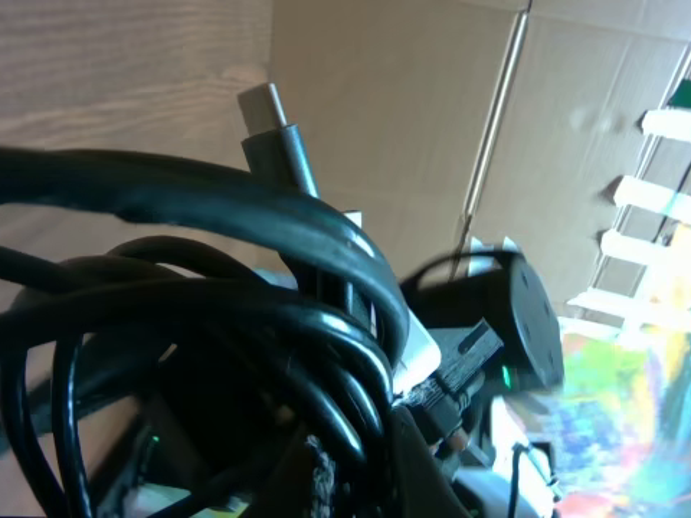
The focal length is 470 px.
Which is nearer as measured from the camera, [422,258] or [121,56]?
[121,56]

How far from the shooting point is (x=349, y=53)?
85.4cm

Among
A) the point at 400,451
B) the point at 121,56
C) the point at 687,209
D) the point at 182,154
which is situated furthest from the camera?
the point at 687,209

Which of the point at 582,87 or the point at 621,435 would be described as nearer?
the point at 582,87

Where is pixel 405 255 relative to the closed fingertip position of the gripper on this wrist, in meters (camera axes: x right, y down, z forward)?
(0.128, -0.042, 0.931)

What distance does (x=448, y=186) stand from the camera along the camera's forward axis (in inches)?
37.10

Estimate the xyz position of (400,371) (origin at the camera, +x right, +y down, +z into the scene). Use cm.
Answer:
(1.5, 3.0, 12.3)

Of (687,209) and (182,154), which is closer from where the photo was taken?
(182,154)

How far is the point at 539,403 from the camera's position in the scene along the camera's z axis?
3.902ft

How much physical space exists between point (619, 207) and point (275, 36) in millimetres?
753

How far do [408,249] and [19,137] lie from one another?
78.8cm

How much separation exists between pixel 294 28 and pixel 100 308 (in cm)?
88.3

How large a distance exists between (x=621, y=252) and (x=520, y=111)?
0.388m

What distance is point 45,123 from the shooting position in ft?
1.103

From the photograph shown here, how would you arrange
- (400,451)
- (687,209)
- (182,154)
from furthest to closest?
(687,209), (182,154), (400,451)

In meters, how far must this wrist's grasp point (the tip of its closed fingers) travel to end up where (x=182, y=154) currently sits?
0.538

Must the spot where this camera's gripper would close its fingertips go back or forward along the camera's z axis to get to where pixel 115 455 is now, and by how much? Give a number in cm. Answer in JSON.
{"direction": "forward", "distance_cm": 42.3}

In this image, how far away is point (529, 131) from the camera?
2.872 feet

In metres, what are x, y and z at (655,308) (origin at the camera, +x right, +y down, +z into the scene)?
(0.708, 0.114, 1.027)

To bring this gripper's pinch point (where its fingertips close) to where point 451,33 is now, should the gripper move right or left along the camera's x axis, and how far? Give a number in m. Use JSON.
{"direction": "right", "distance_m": 0.183}

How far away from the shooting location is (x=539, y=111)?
33.73 inches

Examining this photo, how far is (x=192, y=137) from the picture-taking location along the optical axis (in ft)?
1.933

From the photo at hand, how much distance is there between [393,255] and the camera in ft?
3.377

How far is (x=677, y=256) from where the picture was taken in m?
0.964

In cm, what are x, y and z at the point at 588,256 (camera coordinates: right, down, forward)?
(52.4, -0.5, 98.4)

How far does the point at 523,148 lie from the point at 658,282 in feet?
1.475

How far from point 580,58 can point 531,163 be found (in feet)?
0.658
